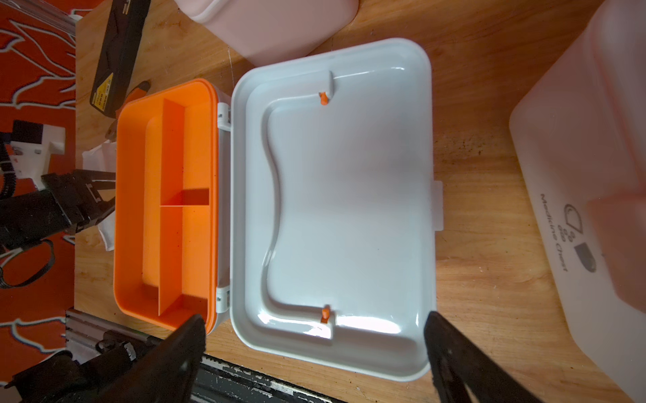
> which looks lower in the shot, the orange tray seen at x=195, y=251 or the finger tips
The finger tips
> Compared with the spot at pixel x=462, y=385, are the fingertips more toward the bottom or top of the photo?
Top
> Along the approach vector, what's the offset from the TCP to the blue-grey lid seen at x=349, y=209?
Approx. 10.1 centimetres
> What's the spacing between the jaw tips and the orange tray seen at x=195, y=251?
Approx. 19.0 centimetres
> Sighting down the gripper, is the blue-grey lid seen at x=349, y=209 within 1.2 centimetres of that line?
No
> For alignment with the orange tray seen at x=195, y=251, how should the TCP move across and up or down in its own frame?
12.8 centimetres to the left and 6.5 centimetres down
